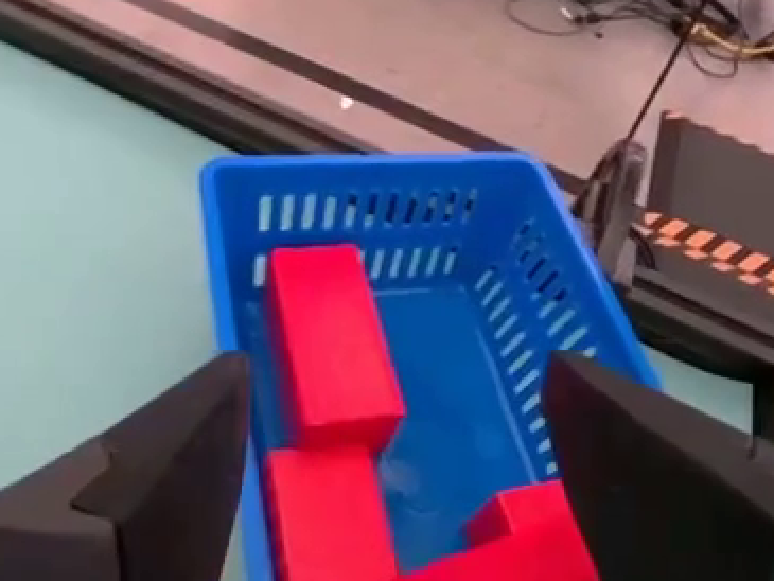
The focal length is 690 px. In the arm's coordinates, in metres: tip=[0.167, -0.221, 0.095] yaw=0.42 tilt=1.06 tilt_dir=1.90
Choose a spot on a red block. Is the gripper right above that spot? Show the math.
Red block: pixel (342, 395)
Going straight down, the gripper lands at: (318, 541)
Error right in the image ≈ 0.004 m
Error up in the image ≈ 0.034 m
Image right, in the arm's axes = (cos(yaw), sin(yaw)) = (cos(0.42), sin(0.42)) = (0.913, 0.408)
Image up, in the arm's axes = (-sin(yaw), cos(yaw)) = (-0.408, 0.913)
Move = error right · image right + error up · image up = 0.004 · (0.913, 0.408) + 0.034 · (-0.408, 0.913) = (-0.010, 0.033) m
Goal = tip + move = (0.167, -0.221) + (-0.010, 0.033) = (0.157, -0.188) m
Distance to move = √((-0.010)² + 0.033²) = 0.034 m
Lined up (within 0.02 m)? 0.034 ≥ 0.02, so no
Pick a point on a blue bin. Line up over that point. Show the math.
Blue bin: pixel (493, 295)
Going straight down, the gripper lands at: (318, 541)
Error right in the image ≈ 0.063 m
Error up in the image ≈ 0.090 m
Image right, in the arm's axes = (cos(yaw), sin(yaw)) = (cos(0.42), sin(0.42)) = (0.913, 0.408)
Image up, in the arm's axes = (-sin(yaw), cos(yaw)) = (-0.408, 0.913)
Move = error right · image right + error up · image up = 0.063 · (0.913, 0.408) + 0.090 · (-0.408, 0.913) = (0.021, 0.108) m
Goal = tip + move = (0.167, -0.221) + (0.021, 0.108) = (0.188, -0.113) m
Distance to move = √(0.021² + 0.108²) = 0.110 m
Already lined up (within 0.02 m)? 0.110 ≥ 0.02, so no
